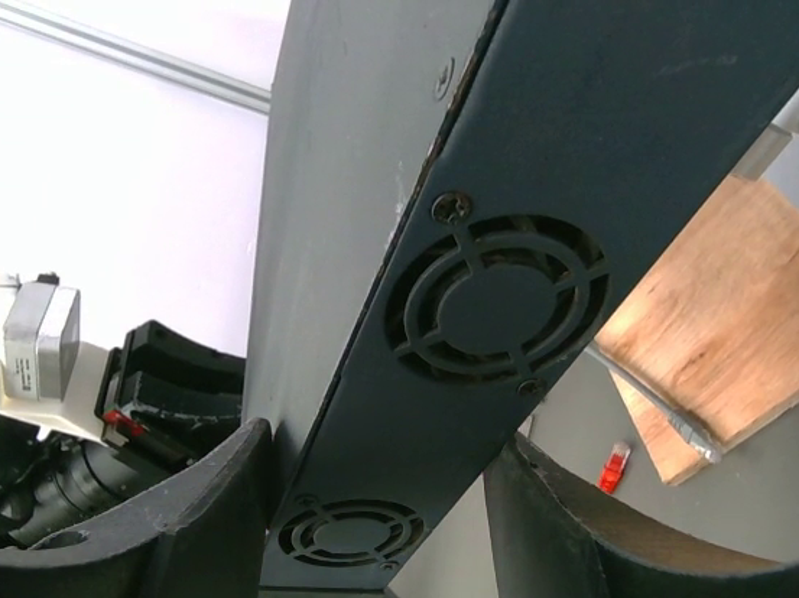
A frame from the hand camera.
My fingers vs the wooden block located at (739, 324): how far apart, left to right (inches)? Round it. Digits only. Use signs: + is right.
=> +9
How far in front of the end effector tip, along its axis, is the wooden block located at (739, 324) (inches)? Round it. Digits only.
=> 6
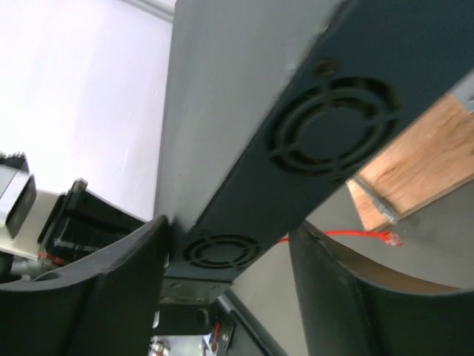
My fingers vs the wooden block: how far apart, left to right (inches)? Round it. Digits only. Count right as positive.
=> +9
How far in front of the end effector tip, along its axis, is the wooden block (inches)? Round it. Digits only.
=> 6
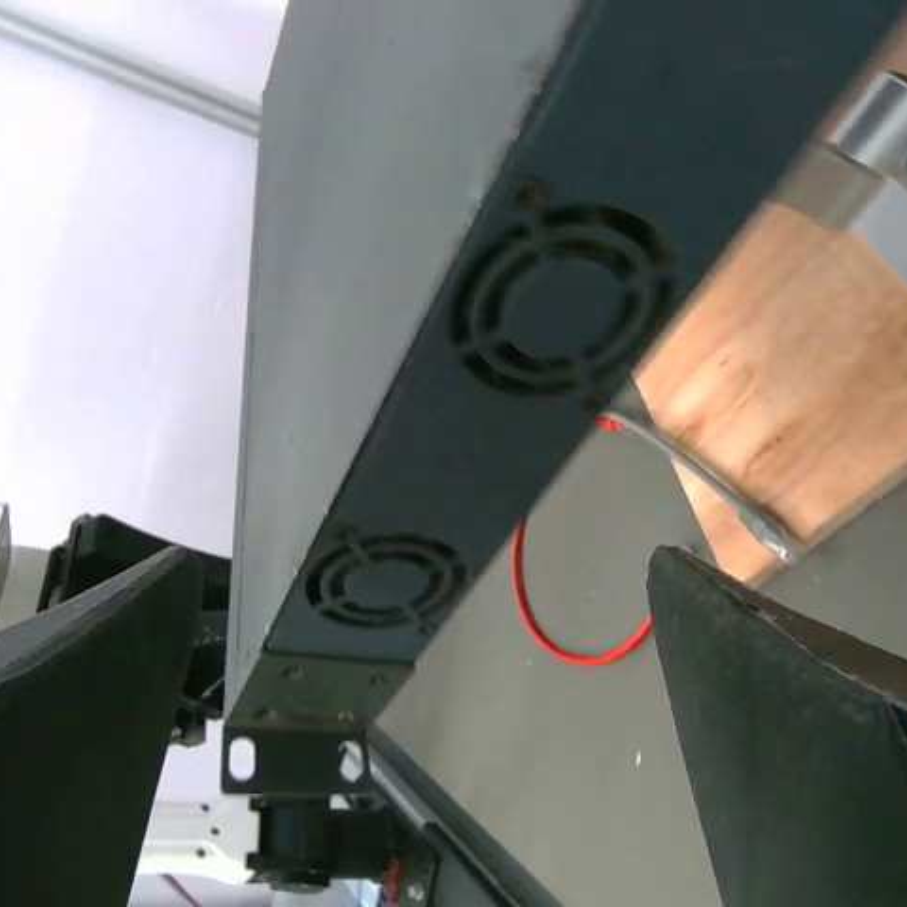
My fingers vs the wooden board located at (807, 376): how far apart, left to right (inches)? Round it. Digits only. Count right as positive.
=> +8
How far in front of the end effector tip, along its axis, is the wooden board (inches)? Round it. Digits only.
=> 9
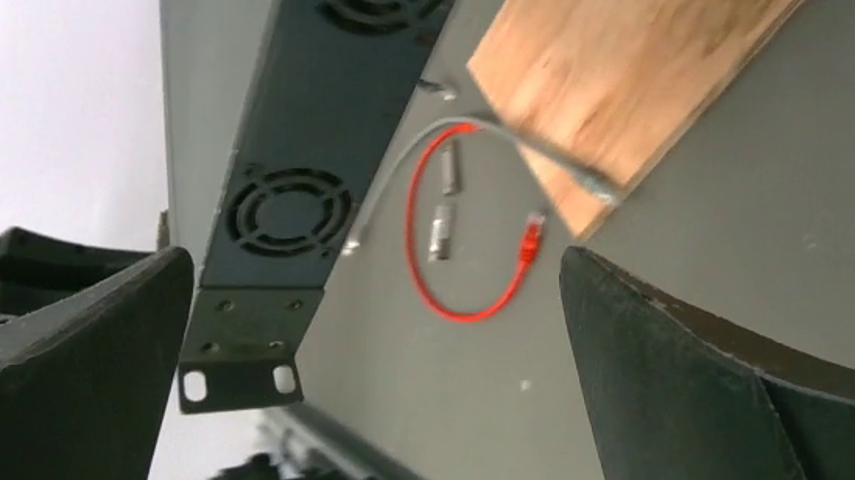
My fingers vs the wooden block: how far apart, left to right (inches)? Round it. Digits only. Count right as positive.
=> +6
How far in front of the end effector tip, along its axis, is the wooden block (inches)? Round it. Digits only.
=> 11
